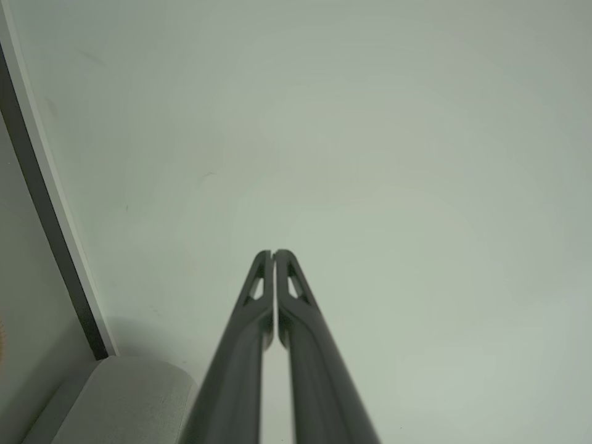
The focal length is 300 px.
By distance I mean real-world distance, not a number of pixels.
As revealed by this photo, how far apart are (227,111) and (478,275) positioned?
2.211ft

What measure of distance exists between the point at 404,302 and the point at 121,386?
0.688 meters

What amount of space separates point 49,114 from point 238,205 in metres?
0.392

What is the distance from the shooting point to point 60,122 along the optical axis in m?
0.525

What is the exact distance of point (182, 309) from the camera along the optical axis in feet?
2.431

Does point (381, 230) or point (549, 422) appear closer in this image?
point (381, 230)

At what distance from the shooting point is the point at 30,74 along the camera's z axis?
486 millimetres

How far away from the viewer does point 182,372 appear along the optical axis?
68.3cm

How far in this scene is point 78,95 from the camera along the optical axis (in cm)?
50.9

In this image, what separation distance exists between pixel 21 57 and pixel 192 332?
69.1 centimetres

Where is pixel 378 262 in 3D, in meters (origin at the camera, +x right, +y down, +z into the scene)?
(0.188, 0.094, 0.711)

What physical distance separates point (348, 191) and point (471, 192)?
0.253 m

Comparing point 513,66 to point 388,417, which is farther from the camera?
point 388,417

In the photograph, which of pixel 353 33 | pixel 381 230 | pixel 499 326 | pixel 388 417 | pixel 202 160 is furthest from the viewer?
pixel 388 417

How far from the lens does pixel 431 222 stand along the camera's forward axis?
674 millimetres

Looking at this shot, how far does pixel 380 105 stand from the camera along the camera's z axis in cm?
56.1

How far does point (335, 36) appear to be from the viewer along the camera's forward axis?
506mm

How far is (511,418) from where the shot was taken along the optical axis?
1.017m

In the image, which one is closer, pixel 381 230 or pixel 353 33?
pixel 353 33

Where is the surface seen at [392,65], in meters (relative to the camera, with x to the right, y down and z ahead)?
(0.162, -0.265, 0.533)

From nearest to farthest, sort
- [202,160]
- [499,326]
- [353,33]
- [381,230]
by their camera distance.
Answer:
[353,33], [202,160], [381,230], [499,326]

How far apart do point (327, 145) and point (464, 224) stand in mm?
351

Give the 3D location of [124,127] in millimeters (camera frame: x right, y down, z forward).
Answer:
(-320, -177, 540)
